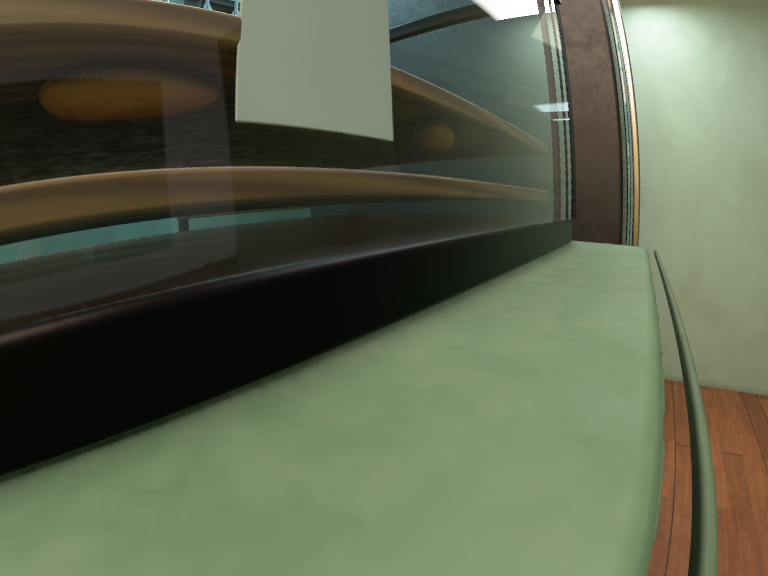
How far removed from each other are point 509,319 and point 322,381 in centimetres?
18.6

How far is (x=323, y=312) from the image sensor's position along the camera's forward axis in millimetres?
249

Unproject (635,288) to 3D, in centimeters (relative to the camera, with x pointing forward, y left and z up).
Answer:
(41.5, -33.4, -0.1)

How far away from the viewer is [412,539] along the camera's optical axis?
10.3 centimetres

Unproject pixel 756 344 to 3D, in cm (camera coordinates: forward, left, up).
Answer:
(143.0, -227.4, -34.5)

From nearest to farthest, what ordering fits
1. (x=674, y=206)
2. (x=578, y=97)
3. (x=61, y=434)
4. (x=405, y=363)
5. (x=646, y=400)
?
(x=61, y=434), (x=646, y=400), (x=405, y=363), (x=578, y=97), (x=674, y=206)

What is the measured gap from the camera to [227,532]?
0.102 meters

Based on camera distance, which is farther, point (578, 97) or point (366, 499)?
point (578, 97)

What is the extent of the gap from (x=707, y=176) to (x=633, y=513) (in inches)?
94.00

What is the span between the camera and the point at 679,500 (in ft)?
3.114

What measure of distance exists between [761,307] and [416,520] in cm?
257.9

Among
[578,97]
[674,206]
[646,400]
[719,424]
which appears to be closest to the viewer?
[646,400]

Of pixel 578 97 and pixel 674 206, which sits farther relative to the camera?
pixel 674 206

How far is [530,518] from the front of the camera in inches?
4.18

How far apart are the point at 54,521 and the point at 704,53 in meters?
2.792

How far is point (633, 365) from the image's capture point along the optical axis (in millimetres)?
211

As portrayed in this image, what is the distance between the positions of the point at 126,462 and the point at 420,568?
0.137 metres

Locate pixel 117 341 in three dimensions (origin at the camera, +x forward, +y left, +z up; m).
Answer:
(0.143, 0.126, -0.025)

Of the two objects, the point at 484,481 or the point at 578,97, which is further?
the point at 578,97

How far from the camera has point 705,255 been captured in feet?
5.274

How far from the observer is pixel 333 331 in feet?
0.848

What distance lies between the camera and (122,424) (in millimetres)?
146

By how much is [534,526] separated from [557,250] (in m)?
0.779
